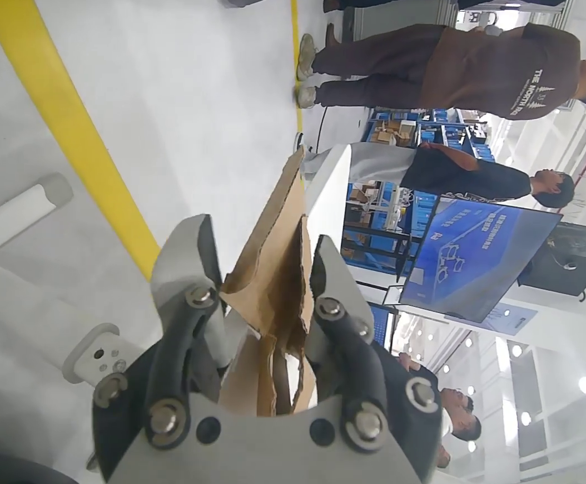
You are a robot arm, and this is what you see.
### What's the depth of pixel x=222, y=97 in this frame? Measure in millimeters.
1020 mm

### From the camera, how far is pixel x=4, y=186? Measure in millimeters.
437 mm

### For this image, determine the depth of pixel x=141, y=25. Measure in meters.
0.636 m

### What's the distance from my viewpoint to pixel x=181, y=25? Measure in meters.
0.759 m

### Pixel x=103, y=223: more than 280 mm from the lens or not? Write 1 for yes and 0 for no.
1

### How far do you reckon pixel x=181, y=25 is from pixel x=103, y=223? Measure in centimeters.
64.3 cm

